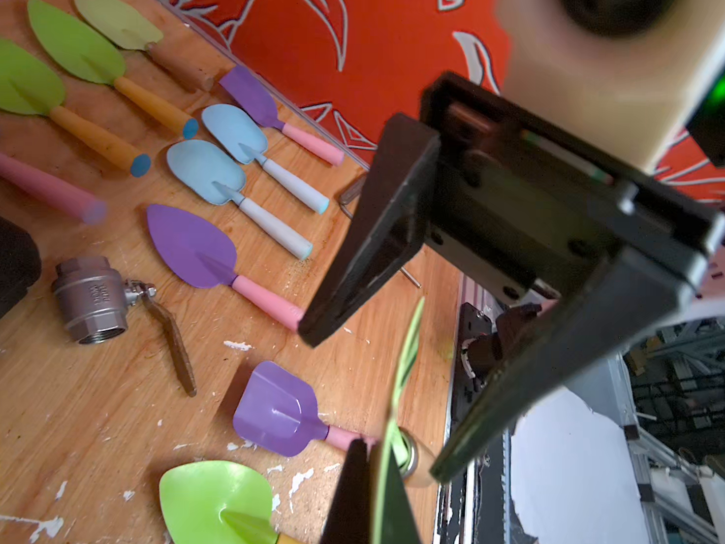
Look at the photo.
Query: how far away is point x=109, y=207 from the camera in this shot
In cm, please. A rough figure will do. Spell it out.
Result: Thirty-five centimetres
Query: point x=98, y=436 vs point x=93, y=176, which is further away
Result: Point x=93, y=176
Query: For the log: distance between point x=185, y=518 and point x=93, y=176? In cm, please. A rough figure will do. Spell it out.
Result: Thirty-two centimetres
Query: what depth is point x=31, y=72 at
In cm, please. A rough figure will do. Spell it out.
Result: Thirty-five centimetres
Query: Camera distance of point x=87, y=72? In cm, please. A rough figure will do. Spell it out.
Result: Thirty-nine centimetres
Query: What's the z-distance of point x=36, y=424 from the camera? In cm, please. A rough figure will do. Spell it out.
Result: Twenty-six centimetres
